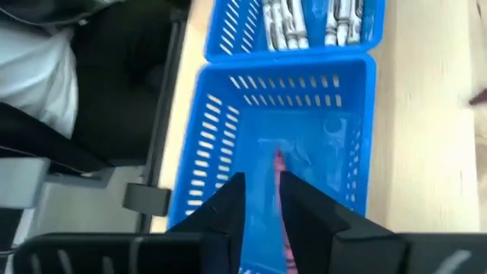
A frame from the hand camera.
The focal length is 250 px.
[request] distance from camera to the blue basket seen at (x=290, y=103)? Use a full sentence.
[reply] The distance from the camera to the blue basket seen at (x=290, y=103) comes out to 18.7 cm.
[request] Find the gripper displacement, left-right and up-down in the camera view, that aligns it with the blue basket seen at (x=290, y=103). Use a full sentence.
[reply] To point right at the blue basket seen at (x=290, y=103), I need to shift 2.6 cm right and 1.4 cm up.
